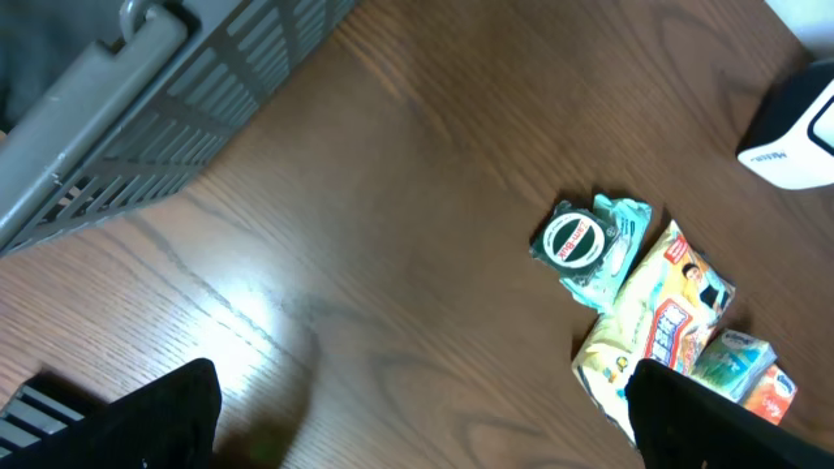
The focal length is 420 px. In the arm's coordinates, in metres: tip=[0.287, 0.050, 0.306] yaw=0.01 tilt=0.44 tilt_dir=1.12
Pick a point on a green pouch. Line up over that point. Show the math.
Green pouch: pixel (593, 241)
Going straight down, the gripper lands at: (349, 248)
Gap right in the image ~ 0.226 m
Gap up in the image ~ 0.011 m
Image right, in the arm's axes = (cos(yaw), sin(yaw)) = (cos(0.01), sin(0.01)) = (1.000, 0.010)
Image up, in the arm's axes = (-sin(yaw), cos(yaw)) = (-0.010, 1.000)
Move = gap right * image right + gap up * image up = 0.226 * (1.000, 0.010) + 0.011 * (-0.010, 1.000) = (0.226, 0.013) m
Target = tip + move = (0.287, 0.050) + (0.226, 0.013) = (0.513, 0.063) m
Distance to move = sqrt(0.226**2 + 0.013**2) = 0.226 m
Lined up before moving (within 0.02 m)? 0.226 >= 0.02, so no
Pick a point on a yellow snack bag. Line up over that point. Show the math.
Yellow snack bag: pixel (652, 331)
Going straight down, the gripper lands at: (349, 248)
Gap right in the image ~ 0.303 m
Gap up in the image ~ -0.082 m
Image right, in the arm's axes = (cos(yaw), sin(yaw)) = (cos(0.01), sin(0.01)) = (1.000, 0.010)
Image up, in the arm's axes = (-sin(yaw), cos(yaw)) = (-0.010, 1.000)
Move = gap right * image right + gap up * image up = 0.303 * (1.000, 0.010) + (-0.082) * (-0.010, 1.000) = (0.304, -0.079) m
Target = tip + move = (0.287, 0.050) + (0.304, -0.079) = (0.591, -0.029) m
Distance to move = sqrt(0.304**2 + (-0.079)**2) = 0.314 m
Lined up before moving (within 0.02 m)? 0.314 >= 0.02, so no
